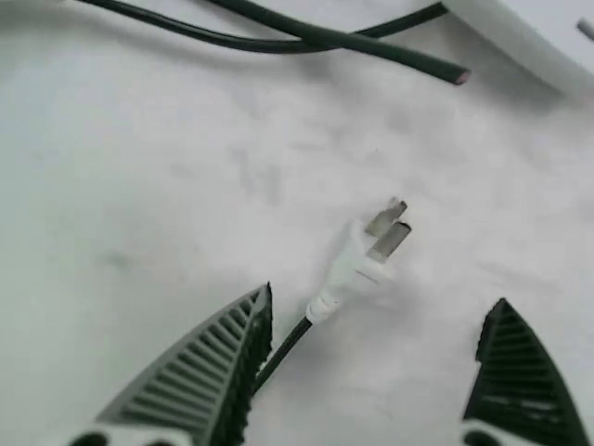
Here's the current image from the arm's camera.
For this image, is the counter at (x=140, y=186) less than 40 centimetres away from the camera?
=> yes
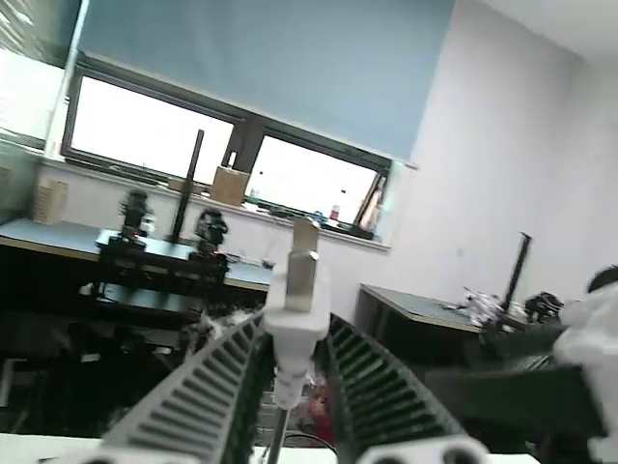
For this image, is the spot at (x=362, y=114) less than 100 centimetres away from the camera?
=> no
